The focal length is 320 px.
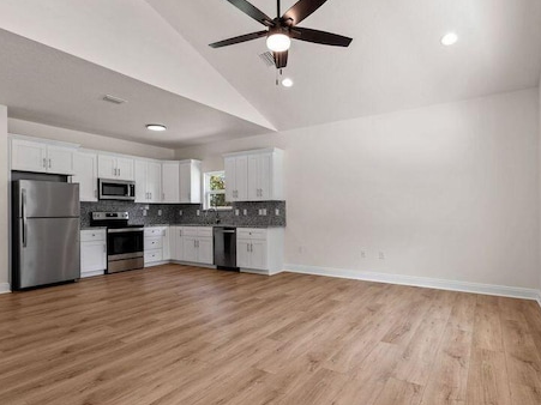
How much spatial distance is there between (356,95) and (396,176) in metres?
1.42

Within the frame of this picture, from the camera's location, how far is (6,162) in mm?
4973

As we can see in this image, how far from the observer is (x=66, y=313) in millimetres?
3790

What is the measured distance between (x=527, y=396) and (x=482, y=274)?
9.22 ft

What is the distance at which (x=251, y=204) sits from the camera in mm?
6870

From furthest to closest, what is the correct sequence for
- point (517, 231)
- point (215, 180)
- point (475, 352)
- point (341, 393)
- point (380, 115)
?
point (215, 180), point (380, 115), point (517, 231), point (475, 352), point (341, 393)

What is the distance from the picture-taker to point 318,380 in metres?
2.20

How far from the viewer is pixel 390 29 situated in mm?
3811

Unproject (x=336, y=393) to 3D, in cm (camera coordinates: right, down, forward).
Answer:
(43, 124, 203)

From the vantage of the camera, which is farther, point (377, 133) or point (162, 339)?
point (377, 133)

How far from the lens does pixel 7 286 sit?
4883mm

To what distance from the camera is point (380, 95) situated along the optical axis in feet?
16.1

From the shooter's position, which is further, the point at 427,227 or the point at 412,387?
the point at 427,227

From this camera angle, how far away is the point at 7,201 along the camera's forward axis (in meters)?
4.95

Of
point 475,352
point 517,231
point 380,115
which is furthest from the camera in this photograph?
point 380,115

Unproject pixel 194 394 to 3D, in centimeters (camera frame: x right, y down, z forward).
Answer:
(-48, 124, 205)

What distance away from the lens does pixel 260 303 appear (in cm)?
407

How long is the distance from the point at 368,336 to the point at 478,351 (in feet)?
2.89

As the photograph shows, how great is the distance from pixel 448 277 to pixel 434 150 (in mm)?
1899

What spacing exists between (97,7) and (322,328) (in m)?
4.19

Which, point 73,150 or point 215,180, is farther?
point 215,180

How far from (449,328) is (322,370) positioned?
1.61 meters

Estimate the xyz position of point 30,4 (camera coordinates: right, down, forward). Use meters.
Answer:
(-2.23, -1.84, 3.11)
